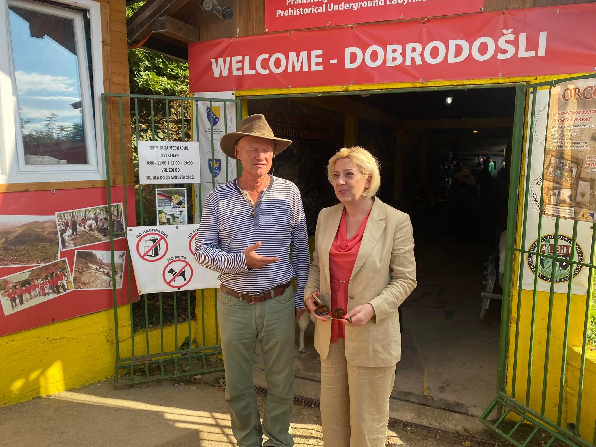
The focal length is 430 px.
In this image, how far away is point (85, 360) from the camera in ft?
12.2

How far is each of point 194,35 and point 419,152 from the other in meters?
12.0

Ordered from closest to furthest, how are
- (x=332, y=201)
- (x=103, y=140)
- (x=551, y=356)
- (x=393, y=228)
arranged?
(x=393, y=228) → (x=551, y=356) → (x=103, y=140) → (x=332, y=201)

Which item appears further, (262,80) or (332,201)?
(332,201)

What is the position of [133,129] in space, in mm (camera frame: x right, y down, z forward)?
(-2875, -1648, 7531)

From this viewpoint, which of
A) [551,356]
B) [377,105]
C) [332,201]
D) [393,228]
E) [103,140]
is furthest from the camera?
[377,105]

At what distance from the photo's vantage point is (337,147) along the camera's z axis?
8.14 meters

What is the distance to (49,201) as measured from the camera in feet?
11.2

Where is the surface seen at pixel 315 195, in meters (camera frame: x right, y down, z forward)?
(0.28, -0.46, 7.10)

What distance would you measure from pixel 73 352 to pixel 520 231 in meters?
3.70

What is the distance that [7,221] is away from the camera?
3201 millimetres

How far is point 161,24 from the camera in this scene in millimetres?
3758

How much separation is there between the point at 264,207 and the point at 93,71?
7.07 ft

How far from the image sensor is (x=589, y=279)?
280 centimetres

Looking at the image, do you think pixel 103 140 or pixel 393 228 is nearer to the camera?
pixel 393 228

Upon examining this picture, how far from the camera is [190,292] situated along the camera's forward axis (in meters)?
4.52

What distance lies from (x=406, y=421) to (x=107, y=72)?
12.4 ft

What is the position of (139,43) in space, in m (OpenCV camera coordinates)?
(-1.47, -1.67, 3.99)

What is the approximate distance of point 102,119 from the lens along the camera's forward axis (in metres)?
3.67

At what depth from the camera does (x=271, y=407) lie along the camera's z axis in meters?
2.81

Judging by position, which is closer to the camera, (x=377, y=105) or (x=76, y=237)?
(x=76, y=237)

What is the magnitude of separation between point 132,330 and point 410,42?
339 cm

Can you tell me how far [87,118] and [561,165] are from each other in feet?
11.8
